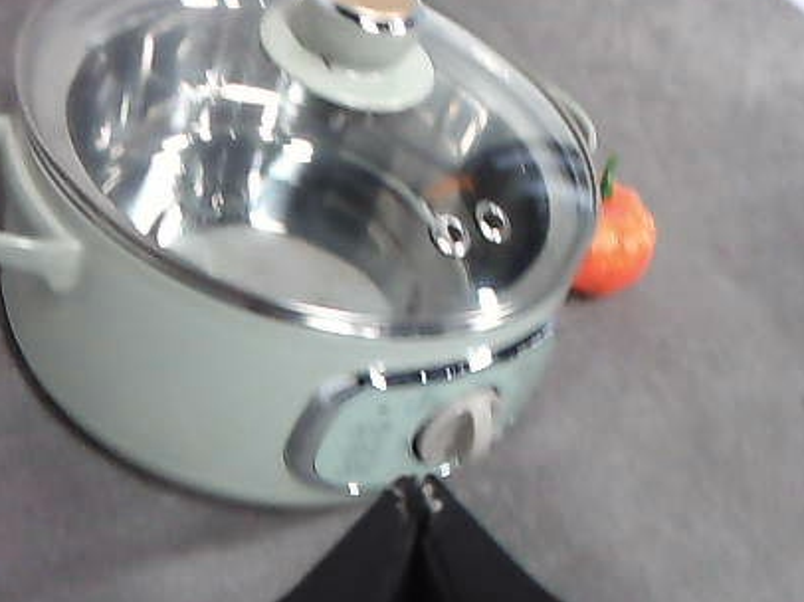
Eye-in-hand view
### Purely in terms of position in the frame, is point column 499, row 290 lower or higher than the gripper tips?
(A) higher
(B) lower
A

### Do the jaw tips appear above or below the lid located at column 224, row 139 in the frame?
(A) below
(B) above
A

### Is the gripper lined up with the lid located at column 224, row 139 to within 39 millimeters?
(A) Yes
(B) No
B

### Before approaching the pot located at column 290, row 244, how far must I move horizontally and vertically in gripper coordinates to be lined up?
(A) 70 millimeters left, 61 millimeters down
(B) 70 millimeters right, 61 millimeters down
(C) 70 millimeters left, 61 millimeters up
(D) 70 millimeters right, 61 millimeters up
A

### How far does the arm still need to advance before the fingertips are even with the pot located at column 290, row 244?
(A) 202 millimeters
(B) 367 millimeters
B

